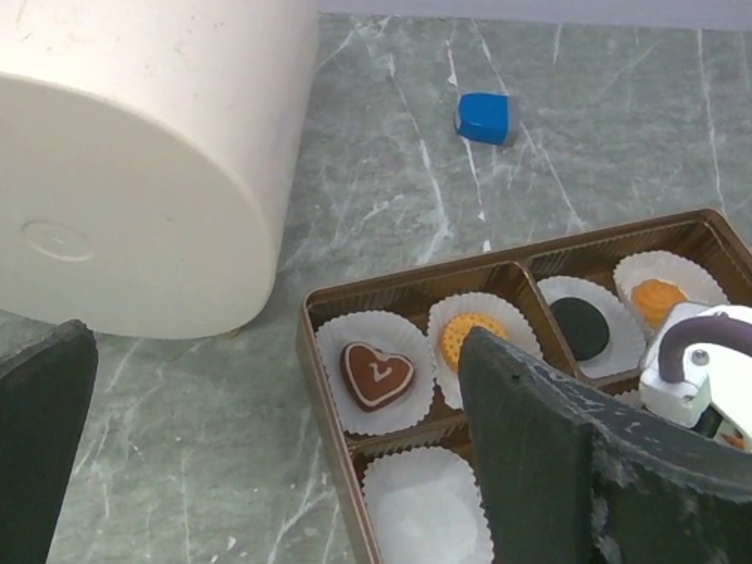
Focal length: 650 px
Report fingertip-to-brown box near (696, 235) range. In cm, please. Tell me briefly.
Around 44.2 centimeters to the brown box near (696, 235).
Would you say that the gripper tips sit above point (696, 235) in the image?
No.
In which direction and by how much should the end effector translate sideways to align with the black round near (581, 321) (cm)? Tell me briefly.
Something like 20.5 centimeters right.
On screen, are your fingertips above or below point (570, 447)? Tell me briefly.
In the 2D image, the fingertips are above point (570, 447).
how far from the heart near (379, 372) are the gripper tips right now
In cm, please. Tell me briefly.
About 29.2 centimeters from the heart near (379, 372).
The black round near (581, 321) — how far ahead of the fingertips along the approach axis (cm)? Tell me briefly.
Something like 17.6 centimeters.
